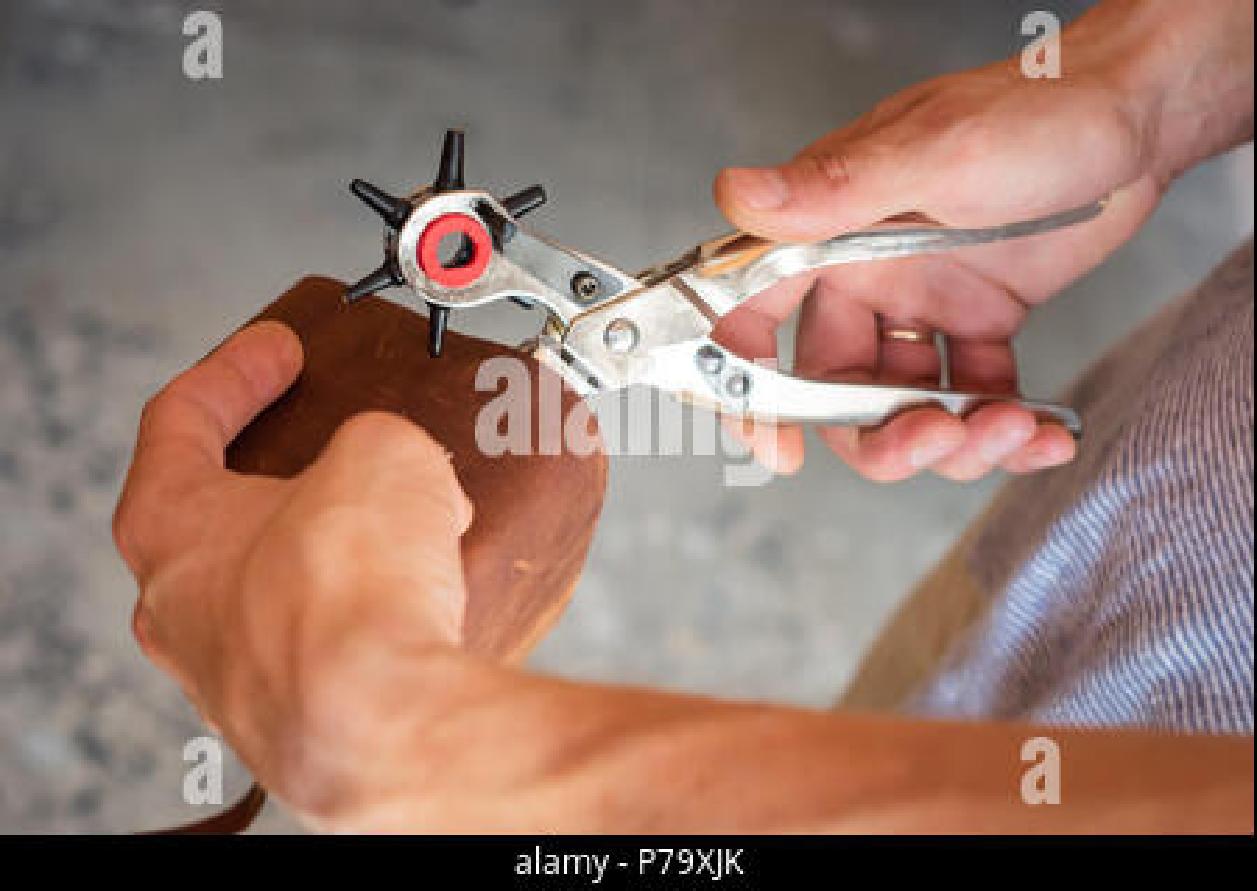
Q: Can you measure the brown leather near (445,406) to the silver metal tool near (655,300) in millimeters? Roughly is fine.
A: 76 millimeters
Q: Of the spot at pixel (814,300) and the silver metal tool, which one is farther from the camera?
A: the spot at pixel (814,300)
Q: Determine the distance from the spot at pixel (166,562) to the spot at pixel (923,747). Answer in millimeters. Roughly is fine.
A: 175 millimeters
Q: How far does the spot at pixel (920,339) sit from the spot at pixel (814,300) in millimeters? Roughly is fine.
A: 41 millimeters
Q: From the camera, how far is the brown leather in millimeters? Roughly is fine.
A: 462 millimeters
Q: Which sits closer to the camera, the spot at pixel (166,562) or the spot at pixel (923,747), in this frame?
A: the spot at pixel (923,747)
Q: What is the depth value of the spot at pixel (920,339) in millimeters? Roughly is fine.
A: 643 millimeters
